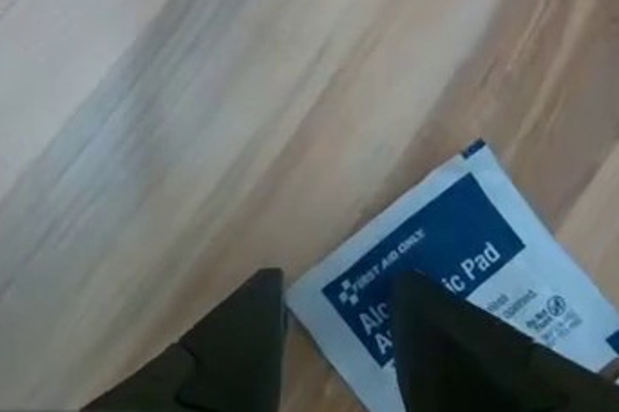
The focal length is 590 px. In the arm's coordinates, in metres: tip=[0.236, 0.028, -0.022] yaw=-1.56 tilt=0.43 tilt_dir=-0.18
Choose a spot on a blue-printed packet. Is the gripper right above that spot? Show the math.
Blue-printed packet: pixel (464, 234)
Spot straight below the gripper: (338, 299)
Error right in the image: about 0.022 m
Error up in the image: about 0.012 m
Image right, in the arm's axes = (cos(yaw), sin(yaw)) = (cos(-1.56), sin(-1.56)) = (0.011, -1.000)
Image up, in the arm's axes = (-sin(yaw), cos(yaw)) = (1.000, 0.011)
Move = error right * image right + error up * image up = 0.022 * (0.011, -1.000) + 0.012 * (1.000, 0.011) = (0.012, -0.022) m
New position = tip + move = (0.236, 0.028) + (0.012, -0.022) = (0.248, 0.006) m
Distance to move = sqrt(0.012^2 + (-0.022)^2) = 0.025 m
Lined up (within 0.02 m)? 0.025 >= 0.02, so no
